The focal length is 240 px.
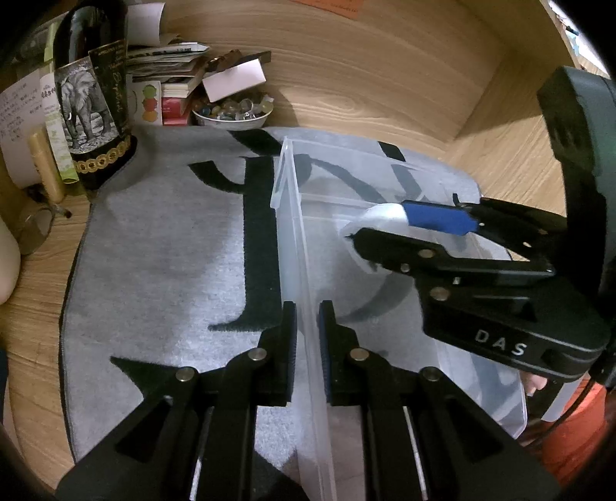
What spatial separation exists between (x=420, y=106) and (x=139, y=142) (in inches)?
18.03

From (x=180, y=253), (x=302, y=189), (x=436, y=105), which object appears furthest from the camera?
(x=436, y=105)

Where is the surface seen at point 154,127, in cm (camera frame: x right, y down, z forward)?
(-17.2, -13.7, 19.9)

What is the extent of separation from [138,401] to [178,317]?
7.0 centimetres

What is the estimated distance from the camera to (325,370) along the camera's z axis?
78 millimetres

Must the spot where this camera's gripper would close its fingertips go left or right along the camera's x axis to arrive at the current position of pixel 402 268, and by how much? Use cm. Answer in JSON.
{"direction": "right", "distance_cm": 4.6}

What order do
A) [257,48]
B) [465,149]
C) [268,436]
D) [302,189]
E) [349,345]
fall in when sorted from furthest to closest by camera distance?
1. [465,149]
2. [257,48]
3. [302,189]
4. [268,436]
5. [349,345]

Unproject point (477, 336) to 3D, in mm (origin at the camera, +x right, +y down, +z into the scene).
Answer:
(60, 30, 63)

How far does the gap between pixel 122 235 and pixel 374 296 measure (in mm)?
230

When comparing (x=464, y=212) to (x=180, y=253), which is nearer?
(x=464, y=212)

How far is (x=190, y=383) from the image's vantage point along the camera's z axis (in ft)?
0.20

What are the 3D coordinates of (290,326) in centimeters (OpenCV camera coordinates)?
(-0.7, 3.3, 9.9)

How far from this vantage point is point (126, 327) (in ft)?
0.41

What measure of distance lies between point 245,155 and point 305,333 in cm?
22.4

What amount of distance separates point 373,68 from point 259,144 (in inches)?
9.19

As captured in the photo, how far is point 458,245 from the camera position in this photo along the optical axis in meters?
0.19

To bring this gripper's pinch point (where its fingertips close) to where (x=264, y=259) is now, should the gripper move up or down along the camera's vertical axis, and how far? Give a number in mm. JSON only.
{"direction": "up", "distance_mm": 27}

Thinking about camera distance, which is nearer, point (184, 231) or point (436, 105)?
point (184, 231)

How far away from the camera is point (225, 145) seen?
245 millimetres

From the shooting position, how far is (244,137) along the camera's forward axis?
0.26 metres

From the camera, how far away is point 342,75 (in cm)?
29.8

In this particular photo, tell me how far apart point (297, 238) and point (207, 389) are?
0.09m

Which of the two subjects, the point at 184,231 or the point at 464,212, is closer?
the point at 464,212

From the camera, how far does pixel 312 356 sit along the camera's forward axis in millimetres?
99

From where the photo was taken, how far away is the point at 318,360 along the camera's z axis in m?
0.10

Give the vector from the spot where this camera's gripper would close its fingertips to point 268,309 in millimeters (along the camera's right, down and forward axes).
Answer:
(-28, 8, 38)

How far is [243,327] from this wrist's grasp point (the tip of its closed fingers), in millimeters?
54
